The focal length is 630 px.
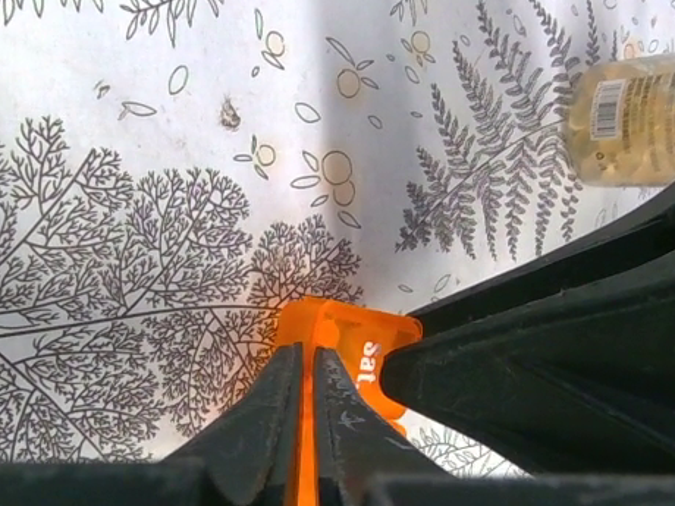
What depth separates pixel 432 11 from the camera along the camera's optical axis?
0.665 feet

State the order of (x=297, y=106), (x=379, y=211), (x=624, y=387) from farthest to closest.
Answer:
(x=379, y=211) → (x=297, y=106) → (x=624, y=387)

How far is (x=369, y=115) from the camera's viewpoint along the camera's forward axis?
18.8cm

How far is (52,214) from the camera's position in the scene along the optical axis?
13.0 cm

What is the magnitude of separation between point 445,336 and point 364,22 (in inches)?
3.67

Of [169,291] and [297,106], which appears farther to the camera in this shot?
[297,106]

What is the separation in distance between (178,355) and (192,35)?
7.6 centimetres

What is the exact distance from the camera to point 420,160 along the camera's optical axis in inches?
8.05

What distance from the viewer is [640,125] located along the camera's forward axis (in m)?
0.237

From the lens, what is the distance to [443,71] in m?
0.208

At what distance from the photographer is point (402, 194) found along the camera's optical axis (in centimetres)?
20.0

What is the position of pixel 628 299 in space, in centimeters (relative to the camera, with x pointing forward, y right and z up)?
(13.0, 5.9, -1.0)

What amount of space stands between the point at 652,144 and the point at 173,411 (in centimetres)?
19.3

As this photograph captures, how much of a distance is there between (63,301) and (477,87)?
0.503 feet

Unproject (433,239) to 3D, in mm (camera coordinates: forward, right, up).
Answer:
(211, 32, 4)

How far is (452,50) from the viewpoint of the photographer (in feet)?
0.690

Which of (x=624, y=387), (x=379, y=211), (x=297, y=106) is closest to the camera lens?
(x=624, y=387)

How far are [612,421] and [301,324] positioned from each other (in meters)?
0.075

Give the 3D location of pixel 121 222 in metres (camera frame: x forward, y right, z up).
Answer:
(0.141, -0.049, 0.007)

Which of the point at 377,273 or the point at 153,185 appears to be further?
the point at 377,273

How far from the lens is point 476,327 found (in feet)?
0.493

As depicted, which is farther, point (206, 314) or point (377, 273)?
point (377, 273)

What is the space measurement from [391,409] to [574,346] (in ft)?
0.181
